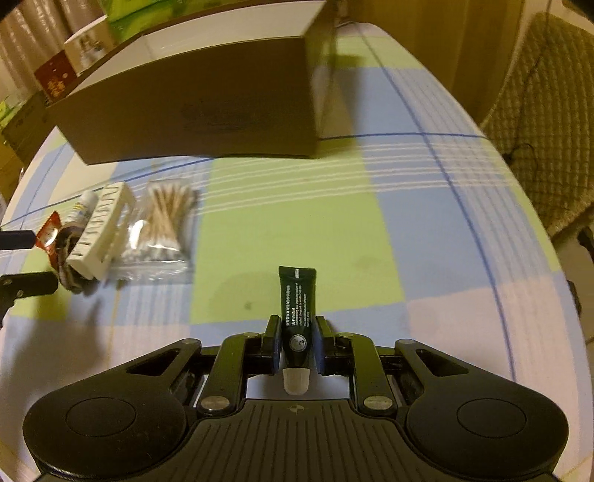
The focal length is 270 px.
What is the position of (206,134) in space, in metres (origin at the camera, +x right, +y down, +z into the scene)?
(-0.082, -0.115, 0.234)

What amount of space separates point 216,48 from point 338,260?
17.9cm

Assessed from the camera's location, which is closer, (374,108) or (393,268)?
(393,268)

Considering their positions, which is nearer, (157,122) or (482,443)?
(482,443)

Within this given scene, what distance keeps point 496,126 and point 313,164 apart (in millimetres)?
705

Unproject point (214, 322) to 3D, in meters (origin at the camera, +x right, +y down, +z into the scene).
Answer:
(-0.055, 0.045, 0.180)

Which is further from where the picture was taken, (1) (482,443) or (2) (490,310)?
(2) (490,310)

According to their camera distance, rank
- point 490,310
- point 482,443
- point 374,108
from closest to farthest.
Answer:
point 482,443 < point 490,310 < point 374,108

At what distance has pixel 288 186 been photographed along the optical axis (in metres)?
0.228

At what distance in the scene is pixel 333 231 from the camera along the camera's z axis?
20.2 cm

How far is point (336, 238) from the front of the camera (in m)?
0.199

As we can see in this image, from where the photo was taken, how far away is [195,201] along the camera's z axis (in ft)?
0.769

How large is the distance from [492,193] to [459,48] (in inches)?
24.24

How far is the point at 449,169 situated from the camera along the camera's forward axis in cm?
21.8

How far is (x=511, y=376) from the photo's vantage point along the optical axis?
134mm

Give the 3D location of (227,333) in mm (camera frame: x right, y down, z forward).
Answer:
(-44, 52, 175)

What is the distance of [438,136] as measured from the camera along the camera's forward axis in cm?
24.1

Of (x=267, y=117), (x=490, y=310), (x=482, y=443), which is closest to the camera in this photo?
(x=482, y=443)

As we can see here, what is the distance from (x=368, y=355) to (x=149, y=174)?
28.6cm

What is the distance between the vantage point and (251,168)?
0.243 metres

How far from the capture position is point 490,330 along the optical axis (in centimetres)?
15.2

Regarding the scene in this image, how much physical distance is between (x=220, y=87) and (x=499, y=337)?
0.280m

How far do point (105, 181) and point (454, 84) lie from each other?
0.857 m
